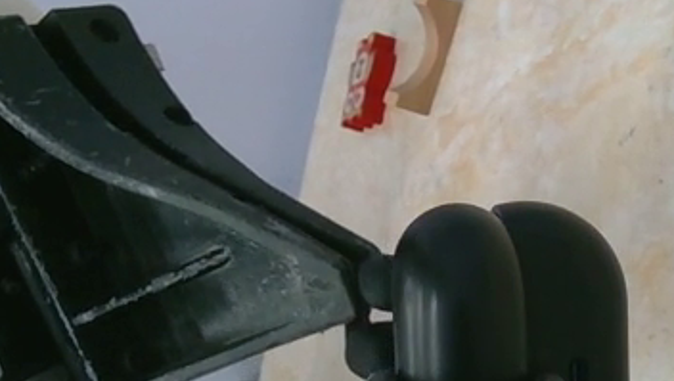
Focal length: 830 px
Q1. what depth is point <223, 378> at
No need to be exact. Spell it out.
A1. Eight hundred seventy-eight millimetres

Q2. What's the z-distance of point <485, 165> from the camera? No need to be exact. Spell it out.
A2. Four hundred fifty-eight millimetres

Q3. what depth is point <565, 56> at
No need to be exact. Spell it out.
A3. Four hundred two millimetres

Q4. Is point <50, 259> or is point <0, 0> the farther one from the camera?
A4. Point <0, 0>

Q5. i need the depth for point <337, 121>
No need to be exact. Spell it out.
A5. Seven hundred sixty-four millimetres

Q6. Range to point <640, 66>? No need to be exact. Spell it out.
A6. Three hundred thirty-nine millimetres

